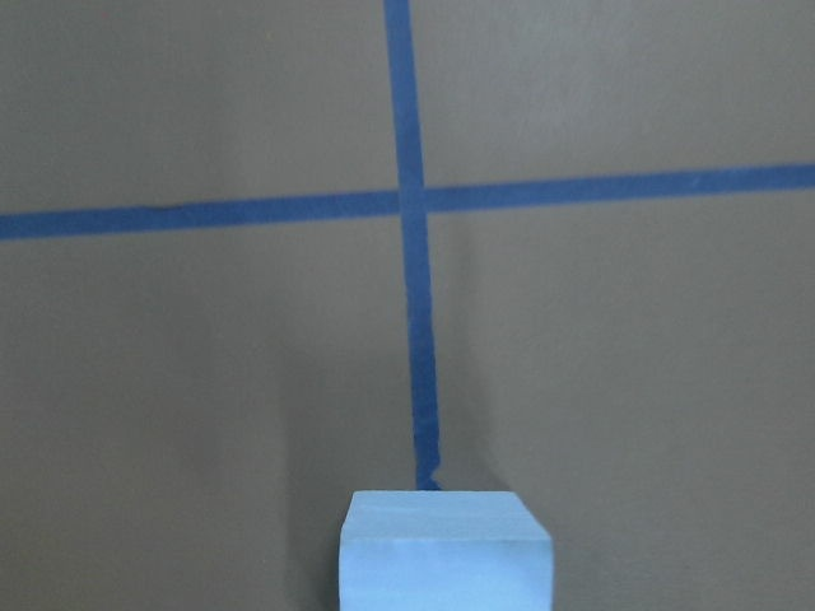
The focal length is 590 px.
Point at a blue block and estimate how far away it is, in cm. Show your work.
Location: (417, 550)
Endpoints: (340, 551), (552, 551)
Size in the image = 552 − 340 = 212 px
Physical size ≈ 5.7 cm
Distance = focal length × physical size ÷ size in the image = 590 × 5.7 ÷ 212 = 15.9 cm
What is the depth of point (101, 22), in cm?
23.0
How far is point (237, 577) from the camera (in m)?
0.22
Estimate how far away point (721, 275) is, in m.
0.23
